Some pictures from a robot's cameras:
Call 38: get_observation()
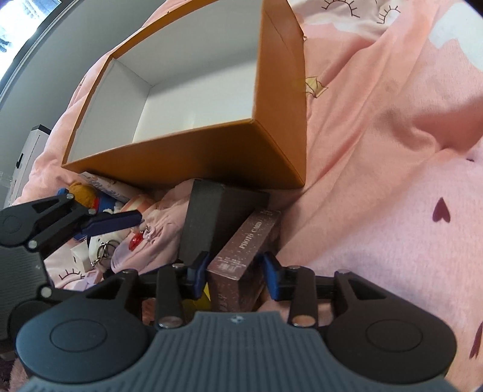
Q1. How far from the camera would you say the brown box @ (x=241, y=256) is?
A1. 123 millimeters

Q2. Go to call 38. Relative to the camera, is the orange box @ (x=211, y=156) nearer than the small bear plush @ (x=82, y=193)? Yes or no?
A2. yes

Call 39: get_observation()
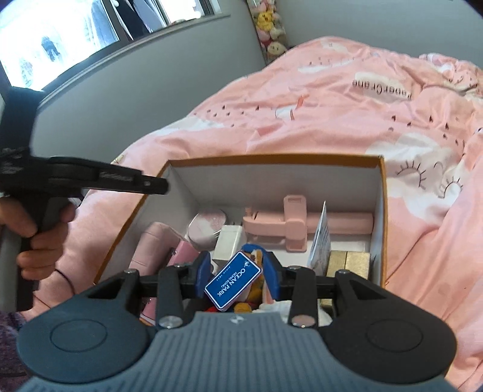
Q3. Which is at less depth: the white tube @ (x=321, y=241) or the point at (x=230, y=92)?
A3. the white tube @ (x=321, y=241)

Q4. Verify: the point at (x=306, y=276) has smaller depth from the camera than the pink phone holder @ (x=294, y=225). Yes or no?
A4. yes

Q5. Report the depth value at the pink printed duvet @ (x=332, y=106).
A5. 461 millimeters

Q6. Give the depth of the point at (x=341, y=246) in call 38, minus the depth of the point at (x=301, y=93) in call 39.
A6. -405 millimeters

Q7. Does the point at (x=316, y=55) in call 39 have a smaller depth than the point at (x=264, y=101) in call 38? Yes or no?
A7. no

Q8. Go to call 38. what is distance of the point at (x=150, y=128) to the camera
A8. 329 millimeters

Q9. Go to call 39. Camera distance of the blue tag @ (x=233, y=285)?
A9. 217 millimeters

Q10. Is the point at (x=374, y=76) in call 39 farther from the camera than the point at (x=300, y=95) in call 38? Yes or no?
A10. yes

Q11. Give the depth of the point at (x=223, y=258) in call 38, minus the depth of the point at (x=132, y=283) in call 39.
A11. 49 millimeters

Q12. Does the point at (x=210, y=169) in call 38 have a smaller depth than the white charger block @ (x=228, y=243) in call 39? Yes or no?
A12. yes

